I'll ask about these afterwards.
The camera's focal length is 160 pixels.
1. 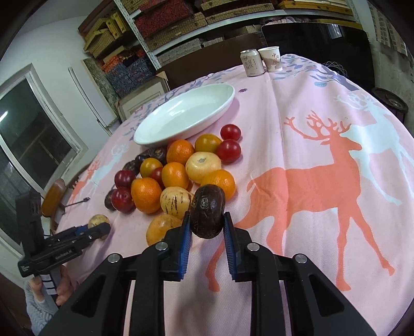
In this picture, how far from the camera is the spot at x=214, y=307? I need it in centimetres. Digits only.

9.7

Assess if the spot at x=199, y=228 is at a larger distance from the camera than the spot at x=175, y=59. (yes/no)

no

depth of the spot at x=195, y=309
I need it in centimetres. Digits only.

10.0

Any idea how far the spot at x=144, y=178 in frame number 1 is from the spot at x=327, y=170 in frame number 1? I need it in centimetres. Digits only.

21.9

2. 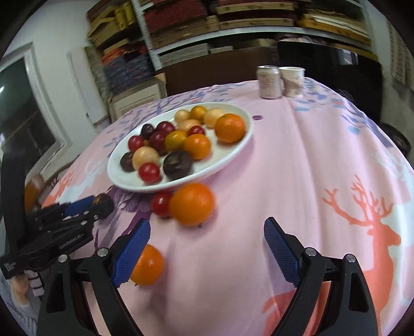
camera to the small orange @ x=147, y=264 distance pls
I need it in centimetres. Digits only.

10.9

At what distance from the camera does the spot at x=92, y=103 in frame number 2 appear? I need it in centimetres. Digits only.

107.6

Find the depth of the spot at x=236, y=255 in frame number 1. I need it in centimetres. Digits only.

7.0

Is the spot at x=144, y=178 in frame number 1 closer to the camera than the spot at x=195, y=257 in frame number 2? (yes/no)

no

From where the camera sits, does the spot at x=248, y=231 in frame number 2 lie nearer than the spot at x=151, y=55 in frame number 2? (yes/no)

yes

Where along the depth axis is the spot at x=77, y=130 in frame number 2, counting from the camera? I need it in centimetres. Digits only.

99.5

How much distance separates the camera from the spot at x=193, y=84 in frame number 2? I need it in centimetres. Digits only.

105.2

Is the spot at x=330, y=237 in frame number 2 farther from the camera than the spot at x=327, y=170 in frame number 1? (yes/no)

no

